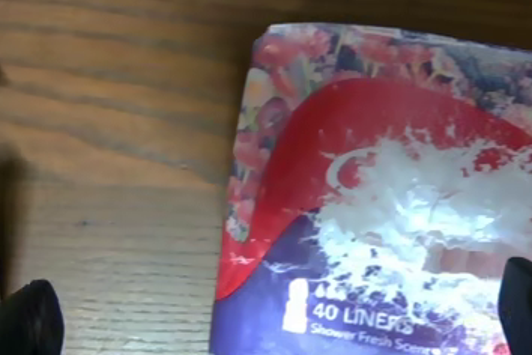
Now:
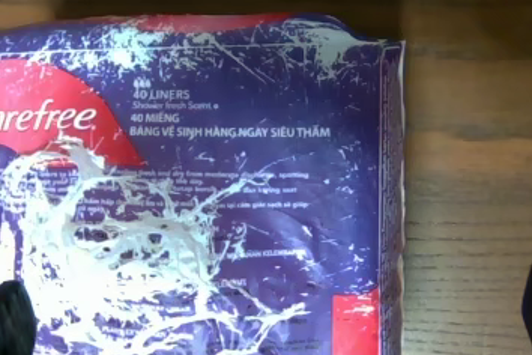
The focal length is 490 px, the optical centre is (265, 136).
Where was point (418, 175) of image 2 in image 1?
hidden
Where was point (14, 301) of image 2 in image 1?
on the gripper
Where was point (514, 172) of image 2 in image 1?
out of view
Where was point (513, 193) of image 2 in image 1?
out of view
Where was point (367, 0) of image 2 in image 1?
hidden
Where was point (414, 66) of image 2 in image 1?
hidden
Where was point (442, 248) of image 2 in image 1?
hidden
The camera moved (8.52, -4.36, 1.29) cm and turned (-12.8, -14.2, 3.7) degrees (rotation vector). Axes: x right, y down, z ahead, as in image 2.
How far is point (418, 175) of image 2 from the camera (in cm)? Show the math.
Same point in image 1: hidden, so can't triangulate
Depth ~ 16.5 cm
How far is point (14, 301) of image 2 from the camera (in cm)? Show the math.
Same point in image 1: it moves with the camera, so can't triangulate
Depth ~ 8.9 cm
